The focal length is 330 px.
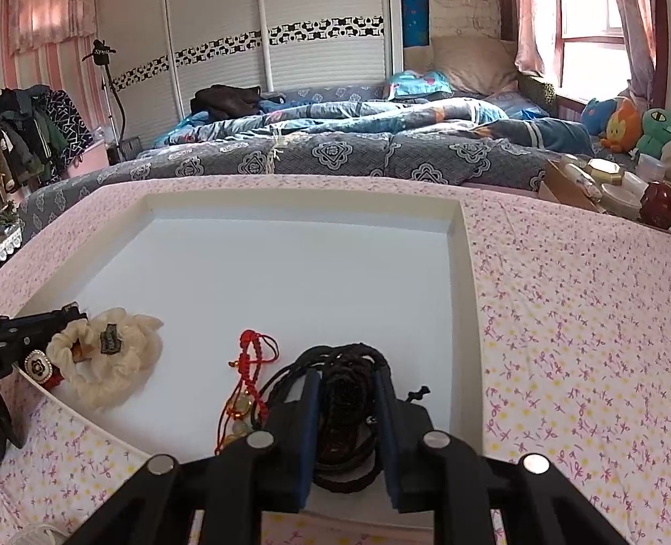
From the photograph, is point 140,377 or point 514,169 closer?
point 140,377

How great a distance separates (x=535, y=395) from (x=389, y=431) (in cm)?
11.9

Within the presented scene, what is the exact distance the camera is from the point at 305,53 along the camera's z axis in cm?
217.7

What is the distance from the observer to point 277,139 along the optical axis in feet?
2.33

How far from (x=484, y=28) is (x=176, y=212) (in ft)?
8.65

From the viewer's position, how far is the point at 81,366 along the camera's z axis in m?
0.16

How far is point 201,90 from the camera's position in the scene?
2.04 meters

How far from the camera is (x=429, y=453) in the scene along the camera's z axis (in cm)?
6.9

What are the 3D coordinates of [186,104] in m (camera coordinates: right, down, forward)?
(-1.396, -1.587, 2.576)

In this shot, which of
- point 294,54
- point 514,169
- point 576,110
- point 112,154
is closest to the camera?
point 514,169

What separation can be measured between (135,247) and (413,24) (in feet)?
8.83

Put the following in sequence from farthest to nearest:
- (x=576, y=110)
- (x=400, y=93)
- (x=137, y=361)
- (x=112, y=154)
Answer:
(x=112, y=154)
(x=400, y=93)
(x=576, y=110)
(x=137, y=361)

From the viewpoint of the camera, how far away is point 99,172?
83.6 centimetres

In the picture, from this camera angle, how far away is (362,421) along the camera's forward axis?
0.12 m

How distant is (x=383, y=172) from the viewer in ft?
2.06

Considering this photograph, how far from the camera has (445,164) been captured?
1.932ft

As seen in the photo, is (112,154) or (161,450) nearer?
(161,450)

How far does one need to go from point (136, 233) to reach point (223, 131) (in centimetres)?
140.5

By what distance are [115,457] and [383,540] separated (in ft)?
0.47

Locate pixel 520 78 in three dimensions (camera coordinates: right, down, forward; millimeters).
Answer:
(1173, -1277, 1610)

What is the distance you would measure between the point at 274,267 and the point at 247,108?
6.973 ft

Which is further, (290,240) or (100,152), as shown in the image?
(100,152)

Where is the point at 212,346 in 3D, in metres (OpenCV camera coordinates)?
(-0.076, 0.045, 0.190)
